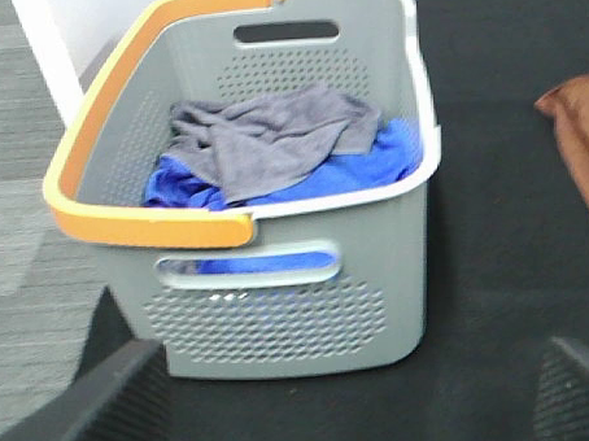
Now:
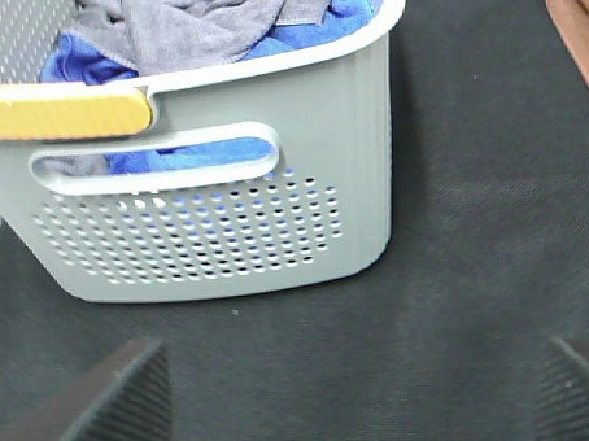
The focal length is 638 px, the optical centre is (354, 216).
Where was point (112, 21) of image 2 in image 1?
[201, 147]
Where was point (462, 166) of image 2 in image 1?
[485, 276]
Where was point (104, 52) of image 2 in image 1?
[194, 172]
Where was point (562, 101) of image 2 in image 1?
[571, 225]
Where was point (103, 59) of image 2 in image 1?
[192, 176]
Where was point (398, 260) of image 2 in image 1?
[430, 352]
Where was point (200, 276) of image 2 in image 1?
[266, 359]
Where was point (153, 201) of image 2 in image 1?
[240, 296]
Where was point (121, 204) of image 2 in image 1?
[214, 297]
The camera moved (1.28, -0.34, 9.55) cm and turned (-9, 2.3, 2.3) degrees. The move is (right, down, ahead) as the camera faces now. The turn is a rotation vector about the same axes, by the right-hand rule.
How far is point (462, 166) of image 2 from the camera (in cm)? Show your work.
Match in image 1: (485, 276)
Lens distortion: small
Without the rotation = (485, 276) rotated by (9, -2.3, -2.3) degrees = (459, 171)
Shift in y = 171 − 166 = 5 px, too small to triangulate
Depth ≈ 49.1 cm
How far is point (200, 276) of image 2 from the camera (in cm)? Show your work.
Match in image 1: (266, 359)
Lens distortion: small
Without the rotation = (266, 359) rotated by (9, -2.3, -2.3) degrees = (246, 261)
Shift in x = 246 − 200 = 46 px
Pixels from centre = 246 − 354 = -108 px
Depth = (focal length × move right − pixels from centre × move ahead) ÷ shift = (638 × 1.28 − (-108) × 9.55) ÷ 46 = (816.64 − (-1031.4)) ÷ 46 = 1848.04 ÷ 46 = 40.2 cm
